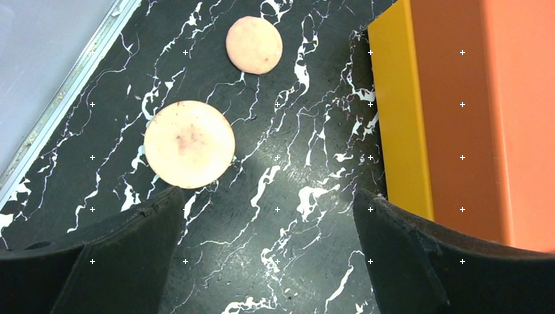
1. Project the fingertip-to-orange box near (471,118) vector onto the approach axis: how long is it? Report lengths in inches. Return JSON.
{"estimate_in": 2.8}
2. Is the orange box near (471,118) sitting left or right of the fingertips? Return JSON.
{"estimate": "right"}
